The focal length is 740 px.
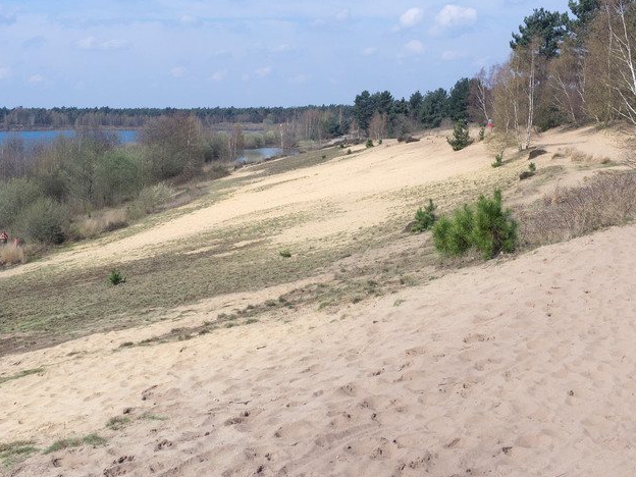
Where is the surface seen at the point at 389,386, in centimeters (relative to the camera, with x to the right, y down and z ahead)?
(69, 144, 713)

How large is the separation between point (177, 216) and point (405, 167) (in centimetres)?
1464

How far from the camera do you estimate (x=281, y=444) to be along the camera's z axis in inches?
239

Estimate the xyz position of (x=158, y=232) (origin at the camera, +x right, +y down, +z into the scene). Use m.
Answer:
(-8.24, -0.27, 37.85)

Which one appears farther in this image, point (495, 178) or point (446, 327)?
point (495, 178)

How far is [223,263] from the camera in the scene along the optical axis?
76.1ft

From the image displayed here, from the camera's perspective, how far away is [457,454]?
545 cm

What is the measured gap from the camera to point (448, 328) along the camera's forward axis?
8.73m

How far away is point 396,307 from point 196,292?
8391 mm

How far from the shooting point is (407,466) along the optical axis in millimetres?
5366

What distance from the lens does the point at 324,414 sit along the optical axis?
6636 millimetres

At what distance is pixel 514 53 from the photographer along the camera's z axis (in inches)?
1795

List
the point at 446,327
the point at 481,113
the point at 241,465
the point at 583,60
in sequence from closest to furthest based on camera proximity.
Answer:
1. the point at 241,465
2. the point at 446,327
3. the point at 583,60
4. the point at 481,113

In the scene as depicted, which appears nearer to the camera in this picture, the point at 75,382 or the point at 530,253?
the point at 75,382

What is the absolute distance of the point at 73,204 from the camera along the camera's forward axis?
57460 mm

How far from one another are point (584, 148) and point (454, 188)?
8288 millimetres

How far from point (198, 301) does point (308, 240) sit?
903cm

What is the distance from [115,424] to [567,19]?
55454 mm

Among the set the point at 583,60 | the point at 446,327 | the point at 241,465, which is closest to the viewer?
the point at 241,465

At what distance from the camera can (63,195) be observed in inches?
2438

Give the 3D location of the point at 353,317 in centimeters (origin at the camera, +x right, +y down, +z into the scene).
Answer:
(52, 120, 1110)

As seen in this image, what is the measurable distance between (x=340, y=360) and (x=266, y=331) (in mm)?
3081

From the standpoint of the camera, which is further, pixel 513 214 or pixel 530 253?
pixel 513 214
